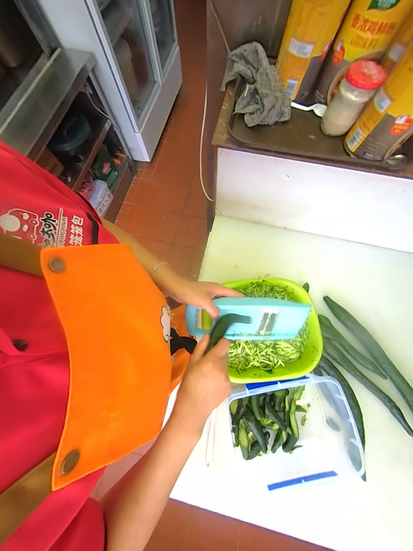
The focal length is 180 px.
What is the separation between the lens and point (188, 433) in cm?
27.3

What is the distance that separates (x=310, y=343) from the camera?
19.81 inches

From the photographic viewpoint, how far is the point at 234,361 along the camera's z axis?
49.7 cm

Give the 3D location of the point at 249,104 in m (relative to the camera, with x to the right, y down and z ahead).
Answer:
(0.102, -0.404, 0.427)

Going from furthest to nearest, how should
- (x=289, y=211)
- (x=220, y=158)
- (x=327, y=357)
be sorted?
(x=289, y=211) → (x=327, y=357) → (x=220, y=158)

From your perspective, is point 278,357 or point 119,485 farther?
point 278,357

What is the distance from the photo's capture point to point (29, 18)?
0.803 metres

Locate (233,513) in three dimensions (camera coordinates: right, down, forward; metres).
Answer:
(0.071, 0.632, 0.480)

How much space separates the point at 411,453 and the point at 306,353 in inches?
15.80

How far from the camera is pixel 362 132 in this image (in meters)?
0.353

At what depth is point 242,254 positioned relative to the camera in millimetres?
671

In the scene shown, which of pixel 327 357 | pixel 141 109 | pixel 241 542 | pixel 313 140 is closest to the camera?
pixel 313 140

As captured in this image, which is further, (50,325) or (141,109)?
(141,109)

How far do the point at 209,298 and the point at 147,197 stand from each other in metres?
1.632

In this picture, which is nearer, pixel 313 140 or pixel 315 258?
pixel 313 140

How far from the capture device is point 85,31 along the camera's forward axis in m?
0.885

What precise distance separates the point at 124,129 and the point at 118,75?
0.311 metres

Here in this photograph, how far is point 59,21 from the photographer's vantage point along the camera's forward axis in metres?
0.872

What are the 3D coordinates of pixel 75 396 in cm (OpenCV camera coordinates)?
(-11.3, 10.4, 15.5)

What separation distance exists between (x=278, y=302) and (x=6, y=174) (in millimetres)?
424

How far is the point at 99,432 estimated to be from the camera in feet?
0.573

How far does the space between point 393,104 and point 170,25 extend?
242.5cm

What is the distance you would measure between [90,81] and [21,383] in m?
1.609
